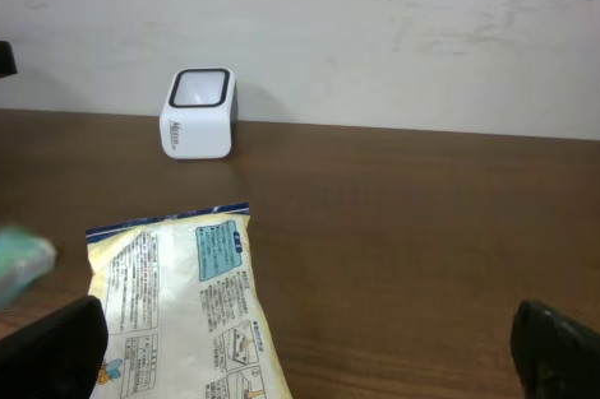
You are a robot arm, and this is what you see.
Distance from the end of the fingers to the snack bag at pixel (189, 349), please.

19.1 cm

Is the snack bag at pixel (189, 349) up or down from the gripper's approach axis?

down

